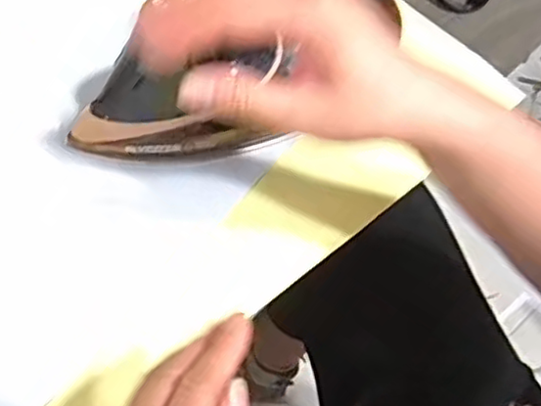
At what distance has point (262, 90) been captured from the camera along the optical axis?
307 millimetres

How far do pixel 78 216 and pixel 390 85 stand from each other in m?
0.25

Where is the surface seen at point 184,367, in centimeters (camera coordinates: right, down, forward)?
(-3.9, 7.5, 28.4)

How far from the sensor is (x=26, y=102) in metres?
0.47

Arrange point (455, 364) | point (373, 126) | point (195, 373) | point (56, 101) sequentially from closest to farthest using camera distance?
point (195, 373) → point (373, 126) → point (56, 101) → point (455, 364)

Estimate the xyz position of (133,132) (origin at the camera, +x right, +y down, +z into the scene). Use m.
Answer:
(-0.100, -0.052, 0.456)

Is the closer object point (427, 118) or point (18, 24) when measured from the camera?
point (427, 118)

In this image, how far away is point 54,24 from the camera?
1.657ft

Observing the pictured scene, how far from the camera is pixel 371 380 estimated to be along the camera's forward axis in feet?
1.99

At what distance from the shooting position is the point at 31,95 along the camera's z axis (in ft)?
1.56

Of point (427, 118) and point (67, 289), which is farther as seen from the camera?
point (67, 289)

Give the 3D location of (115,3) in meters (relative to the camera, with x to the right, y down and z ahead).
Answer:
(-0.133, -0.172, 0.536)

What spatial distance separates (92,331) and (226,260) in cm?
11.2

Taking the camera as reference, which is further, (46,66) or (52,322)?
(46,66)

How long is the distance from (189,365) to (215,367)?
1.4cm

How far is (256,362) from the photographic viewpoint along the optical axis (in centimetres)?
93.8

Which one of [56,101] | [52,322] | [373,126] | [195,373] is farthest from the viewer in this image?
[56,101]

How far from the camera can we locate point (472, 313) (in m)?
0.61

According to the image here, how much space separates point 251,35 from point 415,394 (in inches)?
16.27

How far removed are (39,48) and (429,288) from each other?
1.311 ft

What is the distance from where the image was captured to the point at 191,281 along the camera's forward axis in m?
0.46

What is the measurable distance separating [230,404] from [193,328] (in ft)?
0.54

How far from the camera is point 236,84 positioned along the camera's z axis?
11.98 inches
